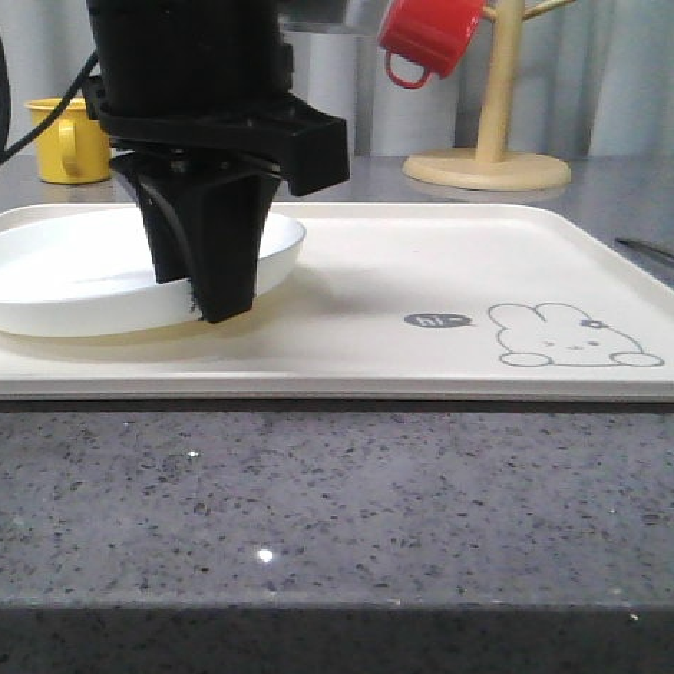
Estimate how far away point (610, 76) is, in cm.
73.8
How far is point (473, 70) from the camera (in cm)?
80.3
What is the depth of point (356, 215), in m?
0.50
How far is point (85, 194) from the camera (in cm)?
63.6
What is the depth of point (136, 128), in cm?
23.9
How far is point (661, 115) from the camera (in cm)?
83.0
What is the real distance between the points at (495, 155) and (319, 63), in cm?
20.9
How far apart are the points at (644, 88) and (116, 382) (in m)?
0.73
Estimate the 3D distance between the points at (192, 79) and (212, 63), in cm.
0.9
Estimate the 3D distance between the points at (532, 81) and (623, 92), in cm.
9.4
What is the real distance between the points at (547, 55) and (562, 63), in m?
0.04
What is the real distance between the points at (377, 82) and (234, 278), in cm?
57.0
